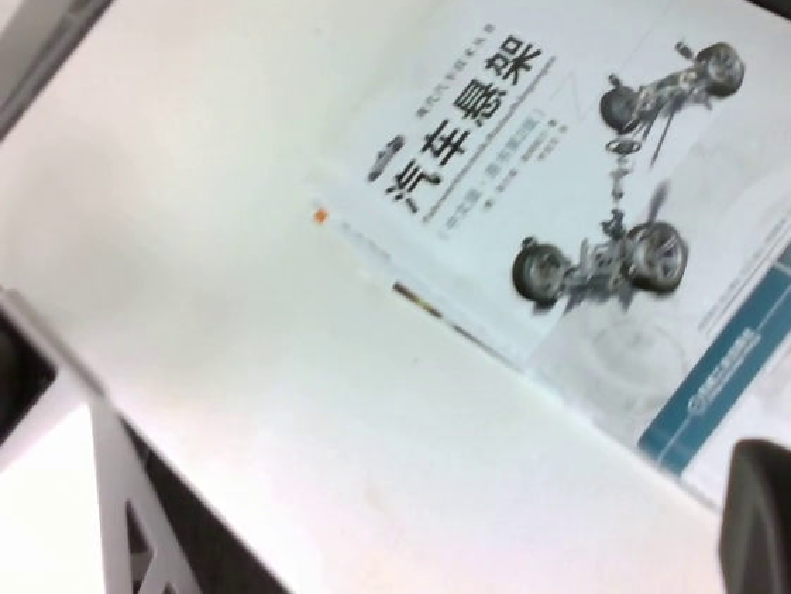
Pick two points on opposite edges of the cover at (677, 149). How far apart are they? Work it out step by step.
Actual size ~ 19.3 cm
Edges: (524, 370), (772, 15)
Size in the image = sqrt((772 - 524)**2 + (370 - 15)**2) = 433 px
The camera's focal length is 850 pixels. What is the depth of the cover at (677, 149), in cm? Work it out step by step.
Depth = focal length * actual size / size in the image = 850 * 19.3 / 433 = 37.9 cm
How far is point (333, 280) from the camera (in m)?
0.462
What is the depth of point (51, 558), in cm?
47.3
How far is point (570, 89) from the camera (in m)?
0.406
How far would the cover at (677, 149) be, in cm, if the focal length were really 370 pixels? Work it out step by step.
Depth = focal length * actual size / size in the image = 370 * 19.3 / 433 = 16.5 cm
